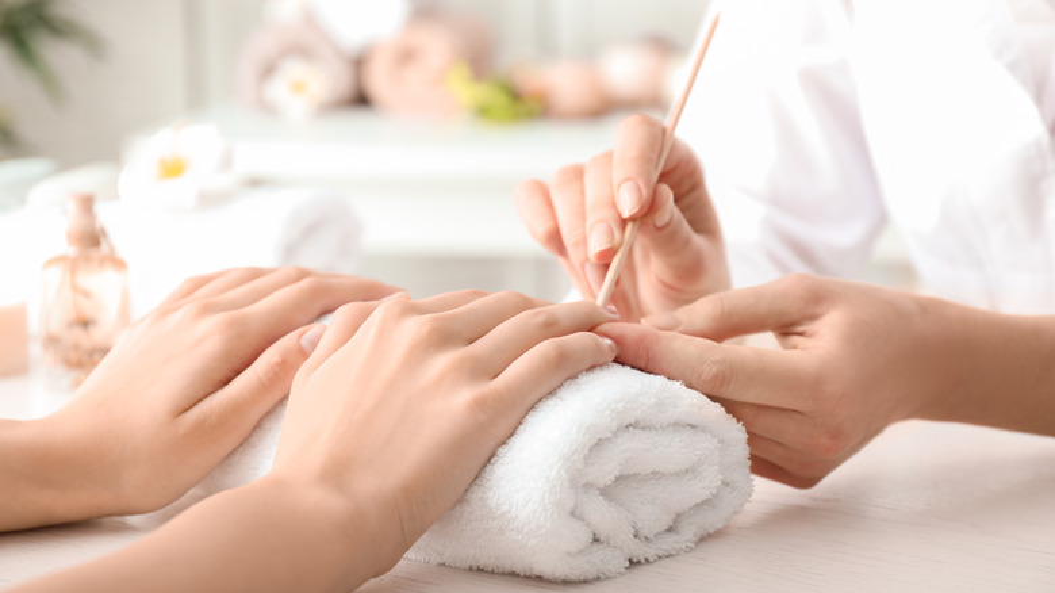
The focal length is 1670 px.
Question: Determine the additional camera distance of the point at <158, 271> over the white terry cloth at pixel <576, 482>.
A. 23.5 inches
B. 9.8 inches
C. 15.2 inches
Answer: C

Question: Along the viewing direction, how far away is the glass perfume bottle?
A. 18.1 inches
B. 156.3 inches
C. 37.1 inches
D. 76.2 inches
Answer: C

Question: So is the point at <92, 458> further from the camera than 40 inches, would you say?
A. Yes
B. No
Answer: B

Question: What is the distance between the glass perfume bottle at pixel <81, 298> and the point at <860, 33>, measured point to point?
A. 11.0 inches
B. 3.1 inches
C. 20.8 inches
D. 5.8 inches
Answer: C

Question: what is distance of the point at <43, 234> to the camera
A. 41.3 inches
B. 18.9 inches
C. 8.6 inches
Answer: A

